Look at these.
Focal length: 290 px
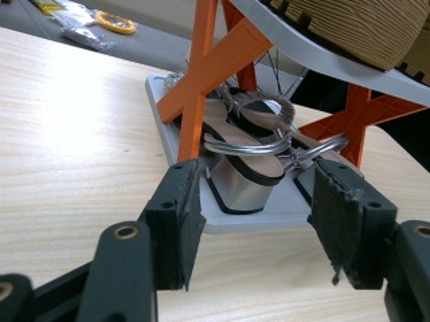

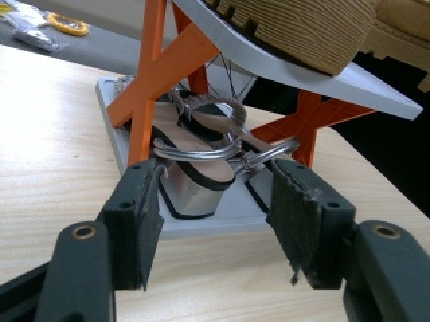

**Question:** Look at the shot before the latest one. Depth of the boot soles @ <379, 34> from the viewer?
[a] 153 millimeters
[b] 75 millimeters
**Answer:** a

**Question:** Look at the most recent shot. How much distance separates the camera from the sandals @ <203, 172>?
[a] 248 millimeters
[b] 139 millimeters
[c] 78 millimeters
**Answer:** a

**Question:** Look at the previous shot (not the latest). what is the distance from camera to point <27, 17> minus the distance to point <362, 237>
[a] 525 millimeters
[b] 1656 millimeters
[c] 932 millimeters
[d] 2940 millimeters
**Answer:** b

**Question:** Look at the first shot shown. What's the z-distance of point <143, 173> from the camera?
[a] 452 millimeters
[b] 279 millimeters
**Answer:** b

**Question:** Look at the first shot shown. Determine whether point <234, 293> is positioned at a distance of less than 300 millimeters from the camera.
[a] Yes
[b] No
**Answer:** a

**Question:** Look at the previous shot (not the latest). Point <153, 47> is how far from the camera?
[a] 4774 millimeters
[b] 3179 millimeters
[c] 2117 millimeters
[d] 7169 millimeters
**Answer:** c

